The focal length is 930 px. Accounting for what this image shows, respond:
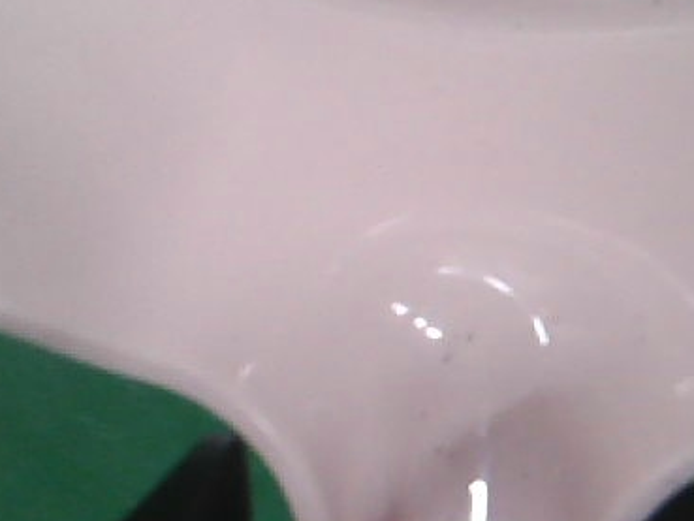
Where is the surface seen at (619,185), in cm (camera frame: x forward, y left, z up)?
(11.5, -3.5, 1.0)

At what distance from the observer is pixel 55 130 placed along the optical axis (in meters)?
0.113

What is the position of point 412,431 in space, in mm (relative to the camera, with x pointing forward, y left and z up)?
(101, -7, -19)

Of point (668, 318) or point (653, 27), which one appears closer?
point (668, 318)

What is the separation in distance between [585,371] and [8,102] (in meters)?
0.074

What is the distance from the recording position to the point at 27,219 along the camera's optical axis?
0.363ft

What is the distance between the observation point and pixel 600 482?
0.311 feet

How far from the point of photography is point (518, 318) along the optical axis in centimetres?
10.7

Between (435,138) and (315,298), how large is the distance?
0.029 m

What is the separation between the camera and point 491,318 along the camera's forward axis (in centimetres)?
10.7

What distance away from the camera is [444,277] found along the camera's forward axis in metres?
0.114

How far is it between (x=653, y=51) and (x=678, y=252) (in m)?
0.032

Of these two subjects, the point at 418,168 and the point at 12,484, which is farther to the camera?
the point at 12,484

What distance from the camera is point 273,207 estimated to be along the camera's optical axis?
116 mm

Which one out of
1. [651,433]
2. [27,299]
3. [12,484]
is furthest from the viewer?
[12,484]

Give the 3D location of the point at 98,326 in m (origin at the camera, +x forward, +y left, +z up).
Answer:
(0.122, 0.032, -0.008)

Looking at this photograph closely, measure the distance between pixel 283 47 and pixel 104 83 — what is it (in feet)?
0.082

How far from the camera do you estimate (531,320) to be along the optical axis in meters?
0.107

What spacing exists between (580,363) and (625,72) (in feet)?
0.149

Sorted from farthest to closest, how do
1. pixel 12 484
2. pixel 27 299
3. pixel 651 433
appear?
pixel 12 484 → pixel 27 299 → pixel 651 433

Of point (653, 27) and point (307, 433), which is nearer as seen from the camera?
point (307, 433)

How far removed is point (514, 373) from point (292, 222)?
1.33 inches

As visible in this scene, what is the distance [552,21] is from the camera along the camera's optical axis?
129mm
